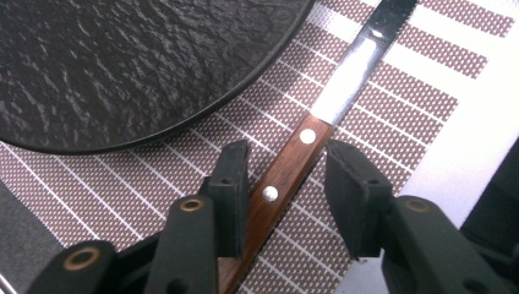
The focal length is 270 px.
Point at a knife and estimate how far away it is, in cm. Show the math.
Pixel: (274, 190)
Edges: (293, 131), (321, 148)
Apparent span = √((321 − 293)² + (148 − 131)²) = 33 px
Physical span ≈ 1.4 cm
Distance = focal length × physical span / apparent span = 270 × 1.4 / 33 = 11.5 cm
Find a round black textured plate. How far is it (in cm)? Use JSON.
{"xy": [119, 67], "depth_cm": 12.2}
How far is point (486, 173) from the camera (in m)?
0.105
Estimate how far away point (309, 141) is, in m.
0.110
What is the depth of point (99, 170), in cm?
12.7
